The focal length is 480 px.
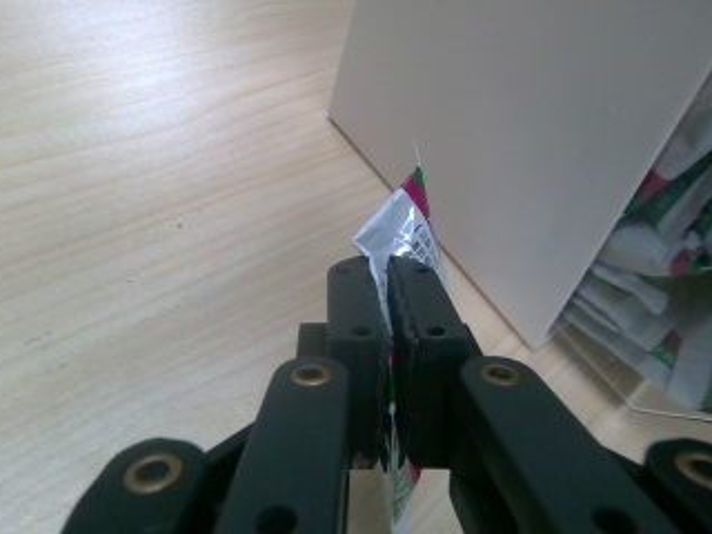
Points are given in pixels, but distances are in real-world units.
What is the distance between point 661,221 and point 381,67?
0.100m

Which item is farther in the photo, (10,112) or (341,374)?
(10,112)

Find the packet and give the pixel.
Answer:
[401, 228]

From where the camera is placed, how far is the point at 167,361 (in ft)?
0.433

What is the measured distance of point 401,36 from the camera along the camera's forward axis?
157mm

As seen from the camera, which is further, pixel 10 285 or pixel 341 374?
pixel 10 285

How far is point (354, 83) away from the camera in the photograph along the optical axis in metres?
0.184

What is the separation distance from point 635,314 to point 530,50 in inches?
3.24

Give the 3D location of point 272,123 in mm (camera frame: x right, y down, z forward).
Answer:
(-34, -59, 196)

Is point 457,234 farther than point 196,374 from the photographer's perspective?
Yes

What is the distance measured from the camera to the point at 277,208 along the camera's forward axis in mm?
172

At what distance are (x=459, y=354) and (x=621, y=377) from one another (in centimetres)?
11.4

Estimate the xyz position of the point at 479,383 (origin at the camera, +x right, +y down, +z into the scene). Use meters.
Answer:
(0.018, 0.017, 0.070)

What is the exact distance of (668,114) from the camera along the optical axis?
0.107m

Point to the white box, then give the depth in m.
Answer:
(528,134), 0.136 m

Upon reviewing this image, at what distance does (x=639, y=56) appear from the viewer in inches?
4.22

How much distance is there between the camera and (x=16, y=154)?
0.507 feet

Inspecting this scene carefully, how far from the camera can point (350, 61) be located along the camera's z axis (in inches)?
7.13

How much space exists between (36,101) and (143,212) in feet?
0.210
